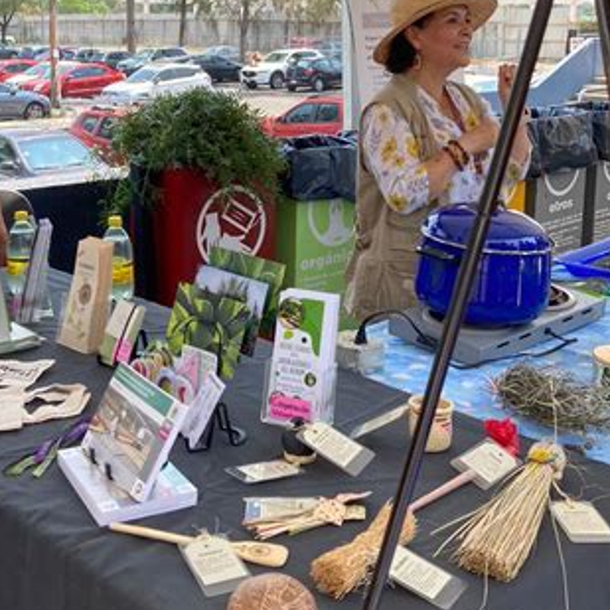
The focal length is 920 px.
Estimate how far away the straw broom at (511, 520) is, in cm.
118.4
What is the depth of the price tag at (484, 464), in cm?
134.0
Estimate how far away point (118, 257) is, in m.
2.029
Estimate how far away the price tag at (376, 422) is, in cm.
150.7
